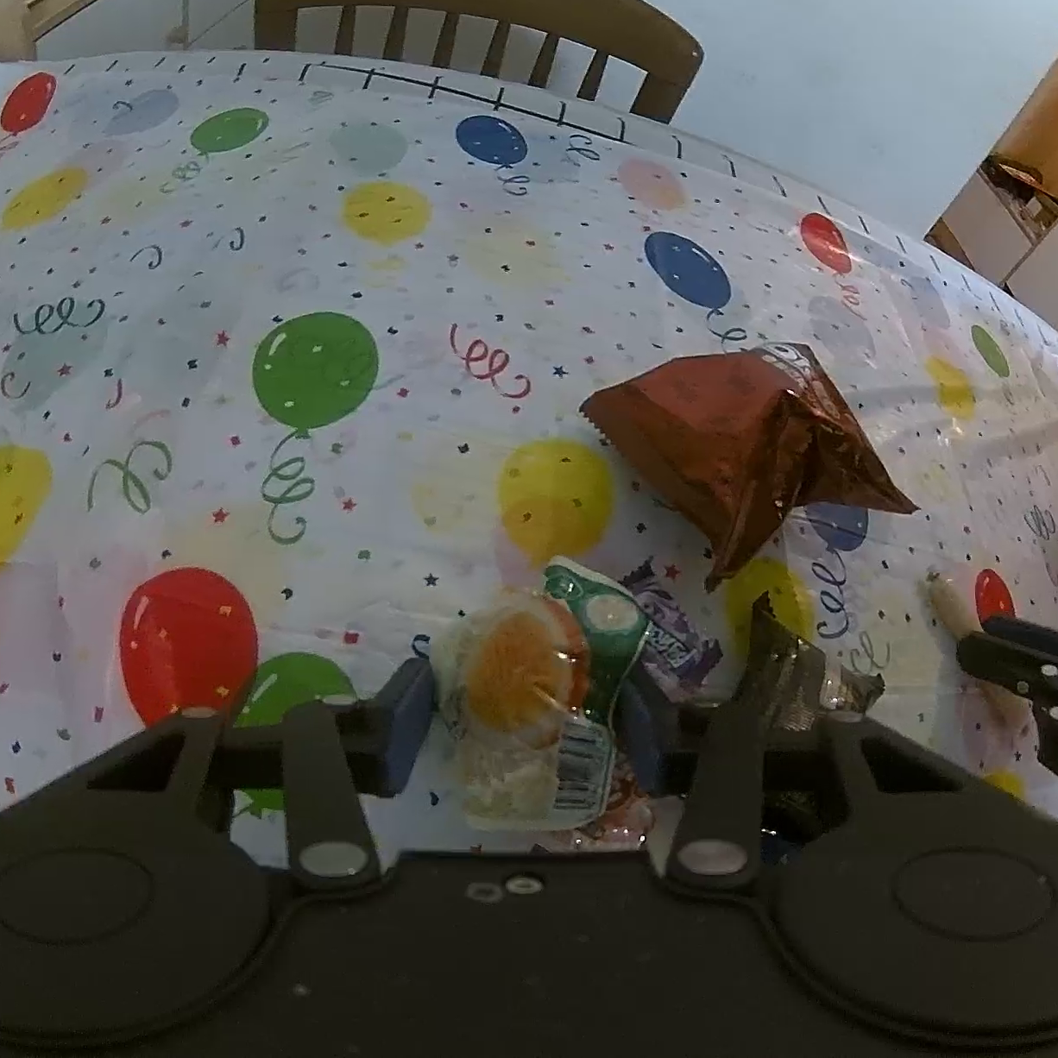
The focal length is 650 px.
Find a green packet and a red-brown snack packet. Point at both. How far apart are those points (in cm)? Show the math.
Green packet: pixel (532, 670), depth ≈ 12.7 cm
Red-brown snack packet: pixel (747, 437), depth ≈ 17.4 cm
Gap across the image ≈ 8.2 cm
Depth gap = 17.4 − 12.7 = 4.7 cm
Straight-line distance = √(gap across the image² + depth gap²) = √(8.2² + 4.7²) = 9.5 cm
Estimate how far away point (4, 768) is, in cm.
11.9
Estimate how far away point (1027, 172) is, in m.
1.864
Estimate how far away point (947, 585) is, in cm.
23.5
